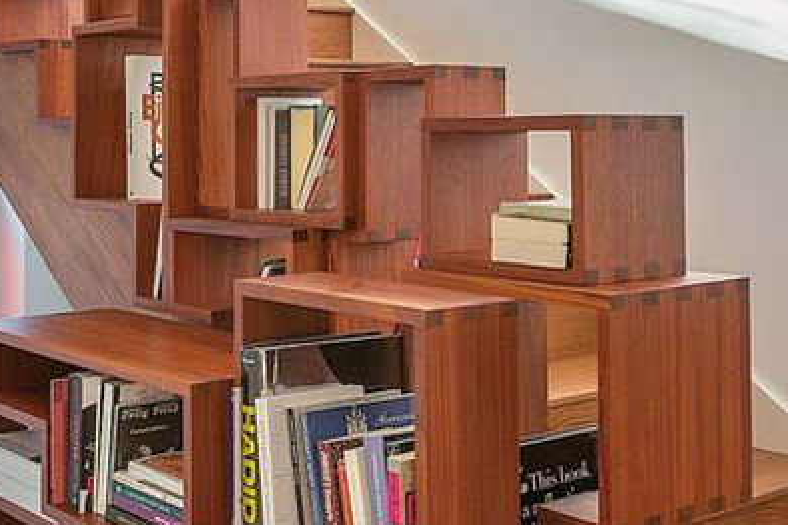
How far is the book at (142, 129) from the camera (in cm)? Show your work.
Endpoints: (144, 55), (144, 203)
True size: about 28.0 cm
Size in pixels = 203 - 55 = 148 px
Focal length: about 1320 px
Distance from the camera = focal length * true size / size in pixels = 1320 * 28.0 / 148 = 249.7 cm
